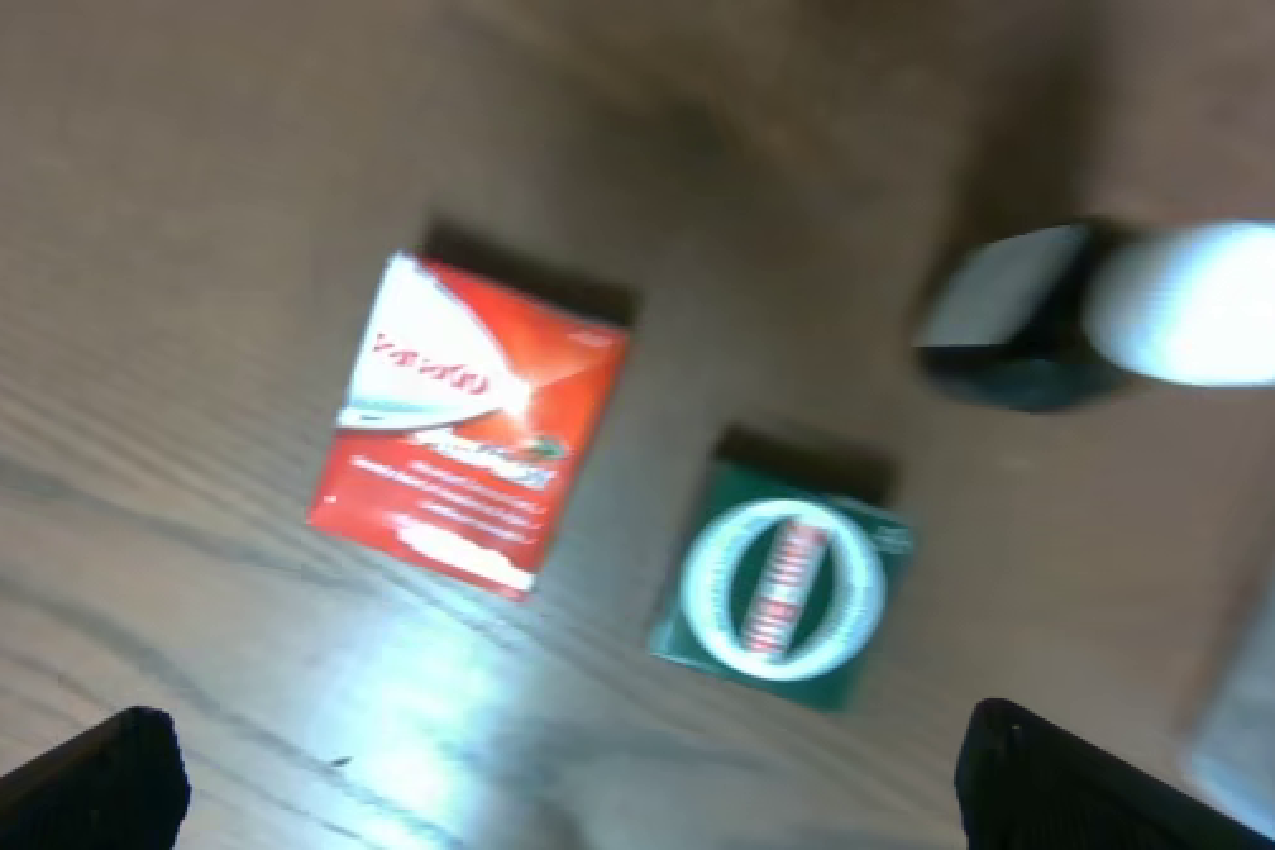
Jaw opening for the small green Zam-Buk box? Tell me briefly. Somewhere near 2.4 inches.
